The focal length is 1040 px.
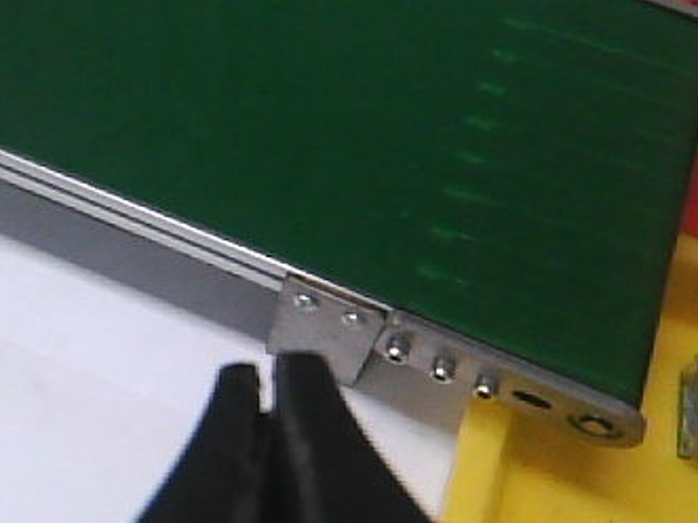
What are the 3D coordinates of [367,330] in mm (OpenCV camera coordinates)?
(6, 21, 325)

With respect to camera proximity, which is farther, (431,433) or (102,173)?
(431,433)

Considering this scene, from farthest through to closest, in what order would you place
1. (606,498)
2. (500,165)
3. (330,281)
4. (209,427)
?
(606,498), (500,165), (330,281), (209,427)

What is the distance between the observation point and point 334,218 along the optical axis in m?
0.33

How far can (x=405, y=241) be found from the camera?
1.072 feet

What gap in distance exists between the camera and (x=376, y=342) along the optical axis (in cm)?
32.9

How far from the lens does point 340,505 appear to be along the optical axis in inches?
3.39

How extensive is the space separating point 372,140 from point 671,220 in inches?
3.90

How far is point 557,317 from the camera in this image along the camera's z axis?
0.33 metres

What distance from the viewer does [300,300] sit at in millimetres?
325

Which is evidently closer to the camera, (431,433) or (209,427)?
(209,427)

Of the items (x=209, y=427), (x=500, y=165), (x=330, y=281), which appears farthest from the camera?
(x=500, y=165)

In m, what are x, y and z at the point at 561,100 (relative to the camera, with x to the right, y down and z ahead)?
(0.072, -0.055, 0.356)

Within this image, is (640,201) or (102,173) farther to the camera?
(640,201)

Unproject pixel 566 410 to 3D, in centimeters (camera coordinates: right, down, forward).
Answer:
(6.4, 4.4, 32.3)

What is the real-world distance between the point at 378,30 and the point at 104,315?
0.14 metres

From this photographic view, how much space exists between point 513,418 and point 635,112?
11.1 centimetres

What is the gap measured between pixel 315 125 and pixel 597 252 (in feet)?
0.32

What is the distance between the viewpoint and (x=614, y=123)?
35.6 centimetres

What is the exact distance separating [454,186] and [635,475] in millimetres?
125

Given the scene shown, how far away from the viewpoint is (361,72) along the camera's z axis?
1.146ft

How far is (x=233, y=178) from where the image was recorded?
0.33m

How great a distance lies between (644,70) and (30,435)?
24.5cm
